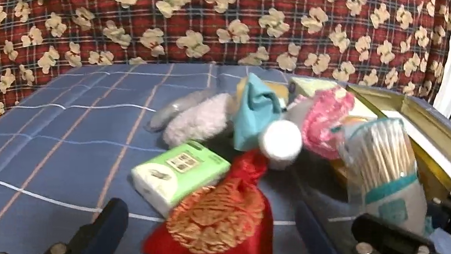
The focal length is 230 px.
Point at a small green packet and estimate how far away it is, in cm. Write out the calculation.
Position in the image: (189, 167)
Edge pixels: (144, 197), (210, 150)
Size in pixels = √((210 - 144)² + (197 - 150)²) = 81 px
True size ≈ 6.9 cm
Distance from the camera = focal length × true size / size in pixels = 230 × 6.9 / 81 = 19.6 cm
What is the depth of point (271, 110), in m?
0.201
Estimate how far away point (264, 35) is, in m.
0.511
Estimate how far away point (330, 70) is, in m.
0.573
